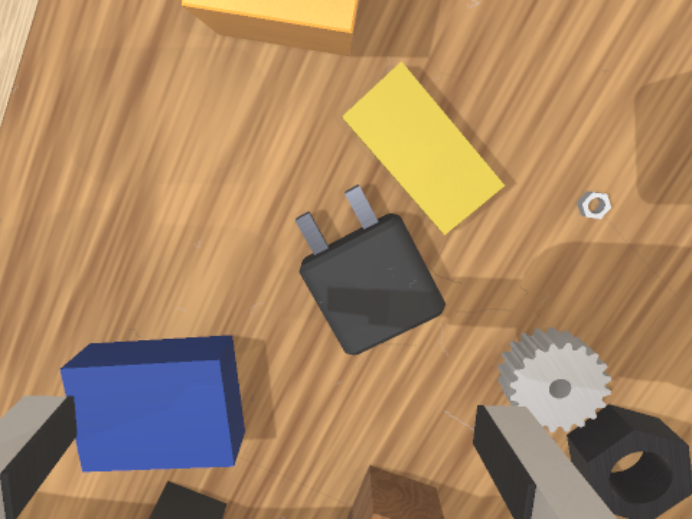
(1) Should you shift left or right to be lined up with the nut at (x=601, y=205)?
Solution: right
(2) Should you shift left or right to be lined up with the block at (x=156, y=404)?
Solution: left
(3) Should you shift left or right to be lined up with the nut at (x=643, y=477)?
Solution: right
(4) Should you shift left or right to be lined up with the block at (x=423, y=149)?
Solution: right
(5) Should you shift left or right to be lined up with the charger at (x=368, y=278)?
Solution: right
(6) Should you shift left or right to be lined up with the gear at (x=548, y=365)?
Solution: right
